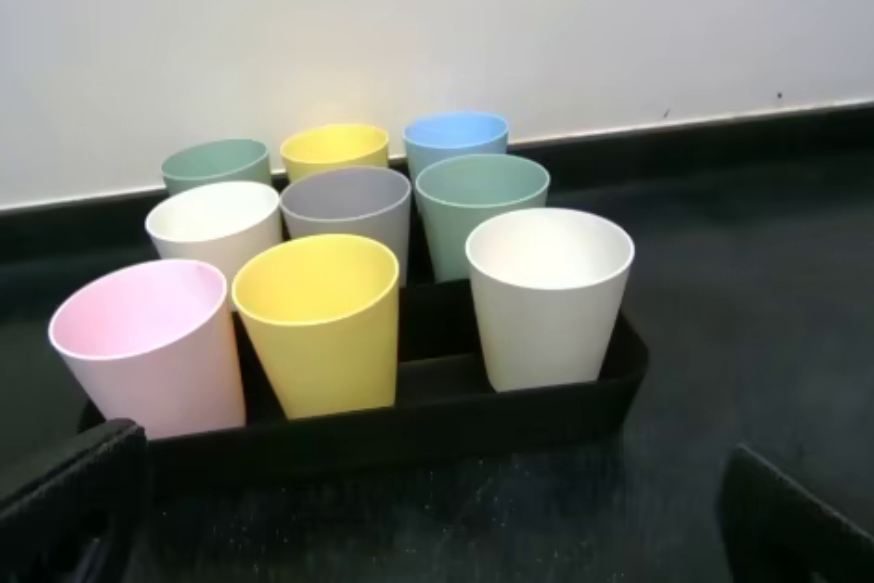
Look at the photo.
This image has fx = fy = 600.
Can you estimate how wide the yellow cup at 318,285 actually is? 64 millimeters
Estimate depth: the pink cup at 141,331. 297 millimeters
